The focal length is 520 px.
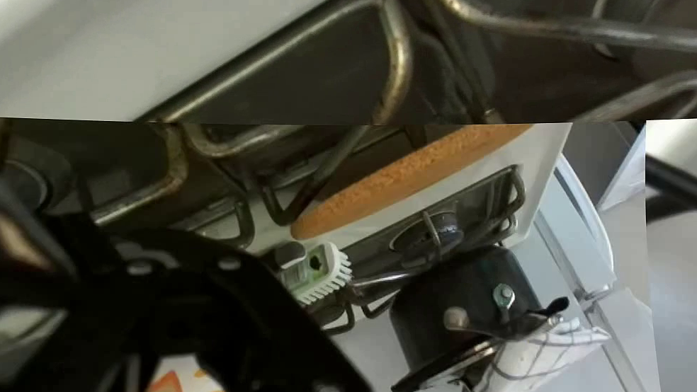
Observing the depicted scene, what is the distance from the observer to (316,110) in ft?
0.785

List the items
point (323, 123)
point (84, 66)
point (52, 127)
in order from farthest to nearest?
1. point (323, 123)
2. point (52, 127)
3. point (84, 66)

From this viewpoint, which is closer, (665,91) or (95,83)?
(95,83)

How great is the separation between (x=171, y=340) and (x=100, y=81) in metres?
0.129

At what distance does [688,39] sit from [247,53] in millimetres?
182

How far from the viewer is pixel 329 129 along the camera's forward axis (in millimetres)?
253

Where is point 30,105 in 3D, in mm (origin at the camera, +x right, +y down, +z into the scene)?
(-117, -33, 194)

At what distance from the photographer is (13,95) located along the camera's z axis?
0.188 meters

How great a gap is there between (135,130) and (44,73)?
43 mm

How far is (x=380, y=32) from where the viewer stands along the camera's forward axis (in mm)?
206

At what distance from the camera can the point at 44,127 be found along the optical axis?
211mm

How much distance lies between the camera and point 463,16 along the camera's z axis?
17.1 cm

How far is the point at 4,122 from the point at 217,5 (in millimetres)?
98

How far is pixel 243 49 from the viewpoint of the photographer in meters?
0.199

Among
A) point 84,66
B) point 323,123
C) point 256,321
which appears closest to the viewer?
point 256,321

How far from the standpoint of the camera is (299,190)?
10.96 inches

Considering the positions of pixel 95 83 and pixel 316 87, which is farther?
pixel 316 87

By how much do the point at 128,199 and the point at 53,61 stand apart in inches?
3.61

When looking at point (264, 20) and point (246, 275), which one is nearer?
point (246, 275)

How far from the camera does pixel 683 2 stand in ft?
0.712

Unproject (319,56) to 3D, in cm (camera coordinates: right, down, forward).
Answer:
(-1.2, -5.7, 21.1)

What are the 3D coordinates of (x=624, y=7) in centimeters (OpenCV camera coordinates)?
(12.2, -8.3, 22.4)

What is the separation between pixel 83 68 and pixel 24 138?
0.165ft
